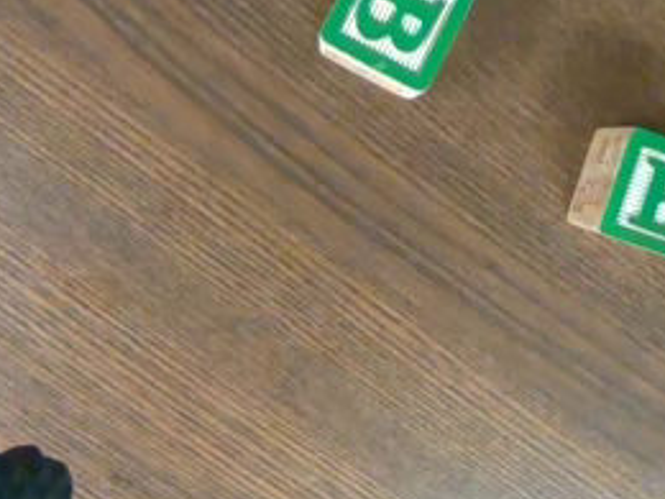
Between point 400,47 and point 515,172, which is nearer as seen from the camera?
point 400,47

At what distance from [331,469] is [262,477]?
0.02 m

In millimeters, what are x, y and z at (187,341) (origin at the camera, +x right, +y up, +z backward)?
(-39, -25, -245)

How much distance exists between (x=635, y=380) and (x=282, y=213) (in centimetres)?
11.7

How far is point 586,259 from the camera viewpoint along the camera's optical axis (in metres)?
0.24

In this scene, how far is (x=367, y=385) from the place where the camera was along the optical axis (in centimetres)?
24.6

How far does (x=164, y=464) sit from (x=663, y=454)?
14.8 centimetres

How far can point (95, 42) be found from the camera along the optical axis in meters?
0.23

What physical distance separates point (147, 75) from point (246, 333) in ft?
0.25

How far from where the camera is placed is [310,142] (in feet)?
0.78

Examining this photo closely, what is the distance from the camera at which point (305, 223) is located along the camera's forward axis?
240 mm

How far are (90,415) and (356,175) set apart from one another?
9.9 centimetres

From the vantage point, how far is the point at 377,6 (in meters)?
0.20

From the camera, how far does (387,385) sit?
0.25 m

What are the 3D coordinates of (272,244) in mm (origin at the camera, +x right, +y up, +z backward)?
(-16, 2, -241)

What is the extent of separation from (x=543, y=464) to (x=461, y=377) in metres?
0.04

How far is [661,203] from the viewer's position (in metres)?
0.21

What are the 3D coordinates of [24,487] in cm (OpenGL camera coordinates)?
(-3.1, -2.4, -9.4)

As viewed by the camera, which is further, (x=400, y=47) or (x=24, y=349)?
(x=24, y=349)

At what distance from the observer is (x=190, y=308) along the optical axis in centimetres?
24.4
